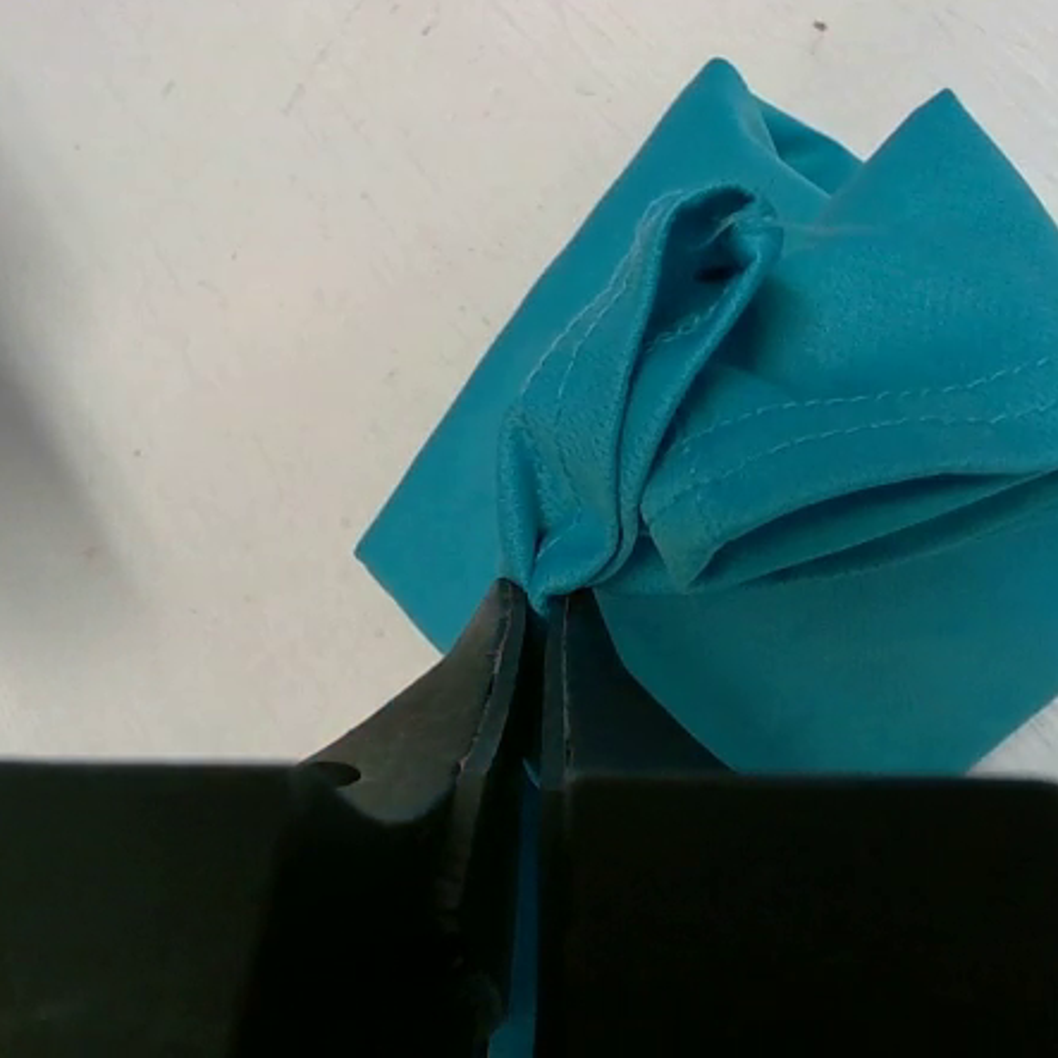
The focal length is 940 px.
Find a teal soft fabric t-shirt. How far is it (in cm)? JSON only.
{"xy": [815, 407], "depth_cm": 13.5}
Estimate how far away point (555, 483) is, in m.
0.134
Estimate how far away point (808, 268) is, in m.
0.141
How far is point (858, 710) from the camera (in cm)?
24.8
